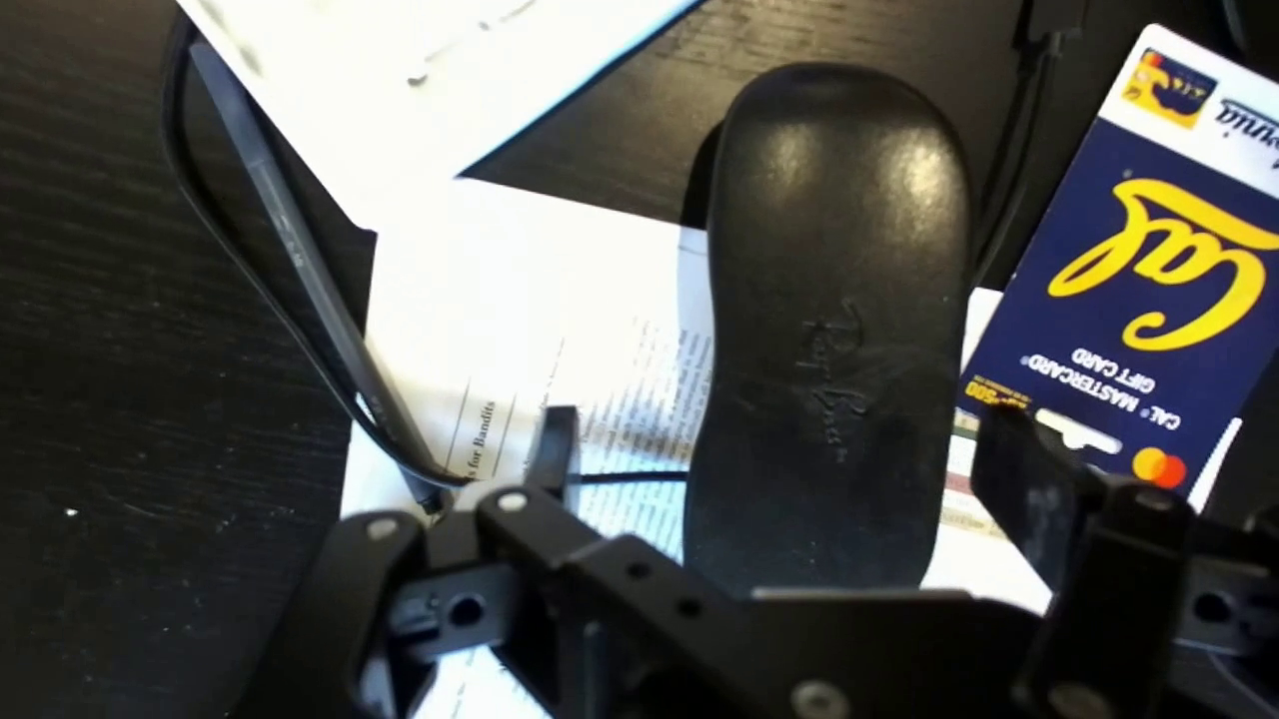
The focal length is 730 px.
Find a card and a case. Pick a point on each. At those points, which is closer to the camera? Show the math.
Card: pixel (1149, 260), depth ~ 23.8 cm
Case: pixel (829, 330), depth ~ 19.4 cm
Compare the depths: 19.4 < 23.8
Closer: case
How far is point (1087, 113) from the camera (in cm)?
23.2
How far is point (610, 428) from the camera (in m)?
0.247
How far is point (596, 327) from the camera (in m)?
0.240
